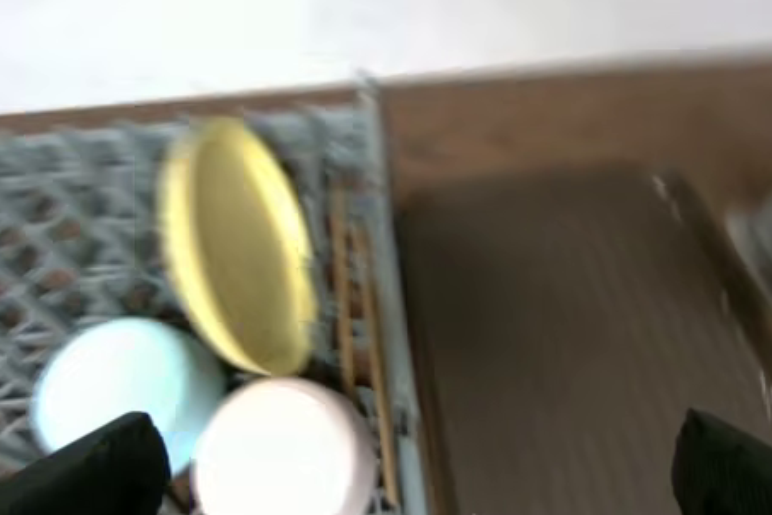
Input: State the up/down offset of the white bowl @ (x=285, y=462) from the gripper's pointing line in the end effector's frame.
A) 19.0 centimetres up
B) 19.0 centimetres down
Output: B
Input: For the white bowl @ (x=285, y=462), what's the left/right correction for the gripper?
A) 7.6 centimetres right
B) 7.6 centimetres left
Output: B
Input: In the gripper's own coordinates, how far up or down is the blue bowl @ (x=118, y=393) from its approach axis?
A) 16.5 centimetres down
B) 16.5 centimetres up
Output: A
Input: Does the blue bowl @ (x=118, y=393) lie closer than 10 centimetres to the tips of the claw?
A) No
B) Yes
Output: A
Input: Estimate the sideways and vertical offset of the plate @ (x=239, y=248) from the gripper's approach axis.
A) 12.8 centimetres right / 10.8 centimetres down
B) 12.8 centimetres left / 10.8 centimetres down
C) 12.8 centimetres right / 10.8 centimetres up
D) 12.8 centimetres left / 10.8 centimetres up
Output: B
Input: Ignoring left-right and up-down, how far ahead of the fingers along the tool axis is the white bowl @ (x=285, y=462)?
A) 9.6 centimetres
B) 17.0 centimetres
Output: B
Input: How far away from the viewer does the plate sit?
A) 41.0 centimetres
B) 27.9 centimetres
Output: A
